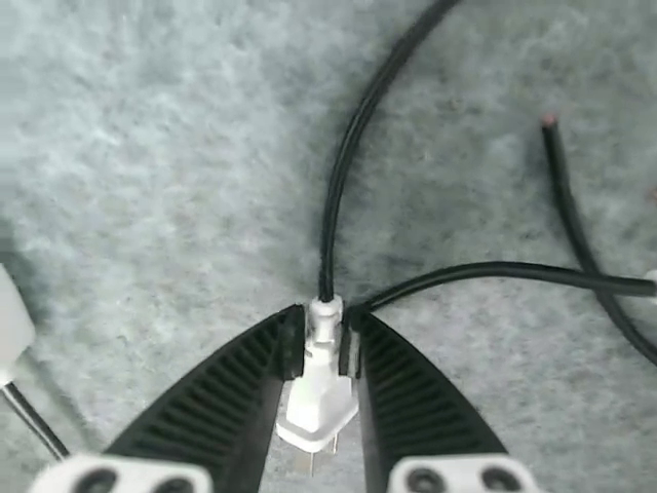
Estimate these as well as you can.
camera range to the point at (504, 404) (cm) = 14.7
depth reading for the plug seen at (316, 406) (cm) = 13.2
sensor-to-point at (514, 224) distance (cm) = 12.0
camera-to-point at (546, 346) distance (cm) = 13.6
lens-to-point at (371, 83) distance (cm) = 10.6
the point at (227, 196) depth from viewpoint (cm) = 12.0
